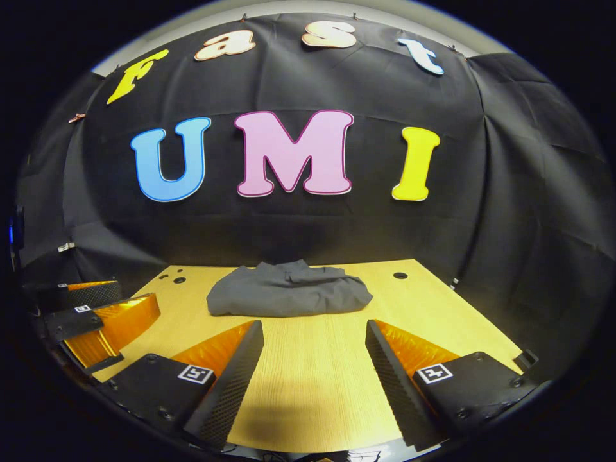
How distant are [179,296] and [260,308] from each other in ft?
0.969

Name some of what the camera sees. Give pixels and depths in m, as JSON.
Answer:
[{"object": "garment", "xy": [290, 289], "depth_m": 0.596}]

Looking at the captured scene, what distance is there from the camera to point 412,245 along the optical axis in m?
0.798

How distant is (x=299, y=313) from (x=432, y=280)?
500mm

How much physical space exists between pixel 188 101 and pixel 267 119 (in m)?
0.298

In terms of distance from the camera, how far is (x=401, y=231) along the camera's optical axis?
2.482 ft

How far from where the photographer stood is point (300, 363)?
33.3 centimetres

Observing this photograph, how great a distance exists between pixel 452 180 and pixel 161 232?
1180 mm

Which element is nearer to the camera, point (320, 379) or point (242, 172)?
point (320, 379)

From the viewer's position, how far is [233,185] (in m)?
0.606

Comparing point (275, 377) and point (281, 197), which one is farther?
point (281, 197)

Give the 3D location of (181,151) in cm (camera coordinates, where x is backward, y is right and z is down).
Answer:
(-52.3, -40.9, -29.4)

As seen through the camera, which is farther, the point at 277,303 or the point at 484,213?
the point at 484,213

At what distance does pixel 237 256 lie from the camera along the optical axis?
29.88 inches

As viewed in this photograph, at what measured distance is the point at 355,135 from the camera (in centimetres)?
57.0

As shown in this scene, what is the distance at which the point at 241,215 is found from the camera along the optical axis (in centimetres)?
66.3

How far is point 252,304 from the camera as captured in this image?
0.486 m

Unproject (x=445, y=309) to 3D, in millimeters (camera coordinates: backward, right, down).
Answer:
(-461, 402, 259)
